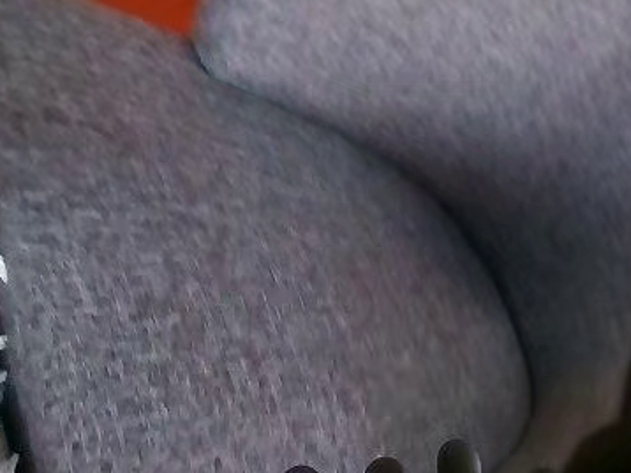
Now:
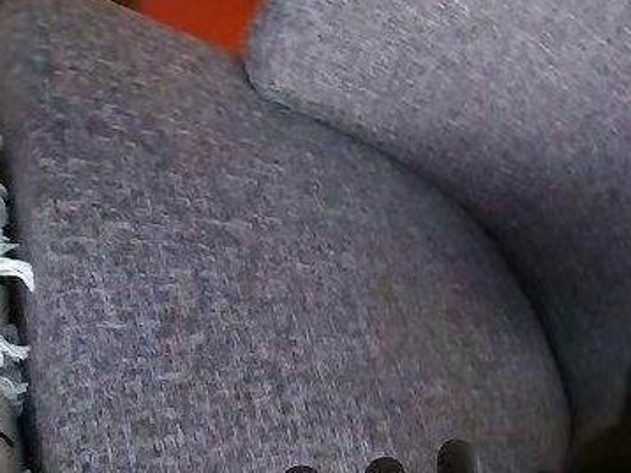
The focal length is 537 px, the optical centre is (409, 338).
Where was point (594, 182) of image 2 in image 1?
[544, 155]
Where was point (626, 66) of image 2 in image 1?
[568, 40]
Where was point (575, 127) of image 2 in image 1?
[523, 102]
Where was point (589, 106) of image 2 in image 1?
[535, 80]
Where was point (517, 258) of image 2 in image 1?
[475, 231]
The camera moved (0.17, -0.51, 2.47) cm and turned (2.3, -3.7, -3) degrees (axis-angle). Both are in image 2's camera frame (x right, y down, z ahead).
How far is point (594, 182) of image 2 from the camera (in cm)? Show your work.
Match in image 1: (544, 155)
Lens distortion: small
Corrected for the turn = (544, 155) rotated by (-2.3, 3.7, 3) degrees = (589, 184)
Parallax in x = 589 - 594 = -5 px, too small to triangulate
Depth by eye: about 67.4 cm
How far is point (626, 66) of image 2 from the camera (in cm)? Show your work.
Match in image 1: (568, 40)
Lens distortion: small
Corrected for the turn = (568, 40) rotated by (-2.3, 3.7, 3) degrees = (618, 71)
Parallax in x = 618 - 626 = -8 px, too small to triangulate
Depth by eye: about 61.4 cm
